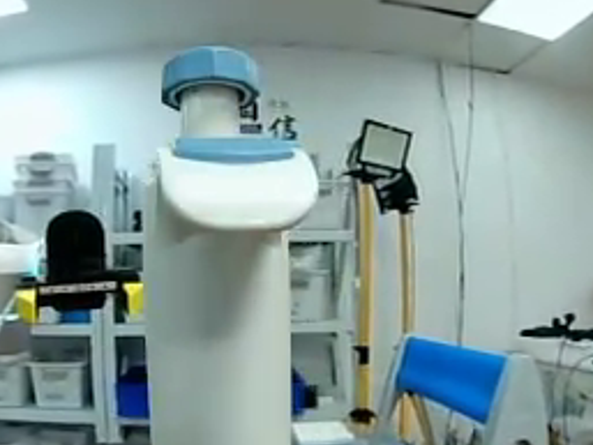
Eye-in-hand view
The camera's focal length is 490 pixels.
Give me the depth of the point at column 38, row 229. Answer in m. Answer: 2.119 m or so.
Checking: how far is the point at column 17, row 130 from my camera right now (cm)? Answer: Depth: 262.0 cm.
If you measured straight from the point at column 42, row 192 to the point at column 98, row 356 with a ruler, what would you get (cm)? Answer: approx 84.0 cm
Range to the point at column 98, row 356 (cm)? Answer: Somewhere near 200.7 cm.
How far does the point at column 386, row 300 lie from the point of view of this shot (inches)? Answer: Somewhere near 108.3 in.
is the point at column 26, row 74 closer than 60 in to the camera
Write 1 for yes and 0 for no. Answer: 0
